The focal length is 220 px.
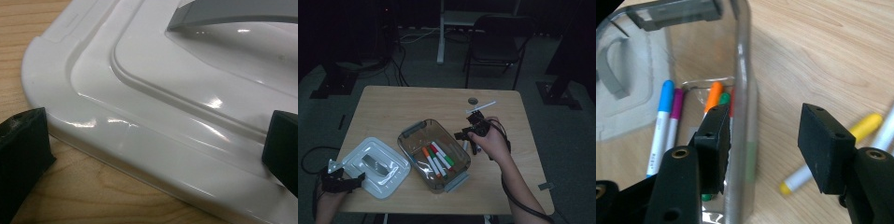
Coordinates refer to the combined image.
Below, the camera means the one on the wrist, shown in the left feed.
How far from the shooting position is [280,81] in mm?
124

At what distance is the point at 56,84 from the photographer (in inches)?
3.96

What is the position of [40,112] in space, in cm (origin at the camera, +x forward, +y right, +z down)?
(7.6, -3.9, 0.0)

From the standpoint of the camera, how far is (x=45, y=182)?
0.310 ft

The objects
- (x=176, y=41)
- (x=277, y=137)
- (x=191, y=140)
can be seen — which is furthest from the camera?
(x=176, y=41)

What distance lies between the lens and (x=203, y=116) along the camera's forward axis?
110 mm

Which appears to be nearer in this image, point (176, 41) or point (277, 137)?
point (277, 137)

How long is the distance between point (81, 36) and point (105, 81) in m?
0.029

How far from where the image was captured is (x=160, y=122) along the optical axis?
10.5 centimetres

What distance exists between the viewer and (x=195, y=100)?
0.110m

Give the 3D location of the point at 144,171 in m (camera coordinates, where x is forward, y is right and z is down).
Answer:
(0.091, -0.002, 0.025)

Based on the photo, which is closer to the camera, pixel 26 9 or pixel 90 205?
pixel 90 205

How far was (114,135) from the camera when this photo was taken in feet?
0.308

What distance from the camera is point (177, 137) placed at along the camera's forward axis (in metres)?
0.103

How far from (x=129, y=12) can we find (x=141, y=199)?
0.106 metres

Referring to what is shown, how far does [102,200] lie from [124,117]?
0.037 m

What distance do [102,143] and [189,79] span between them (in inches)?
2.20
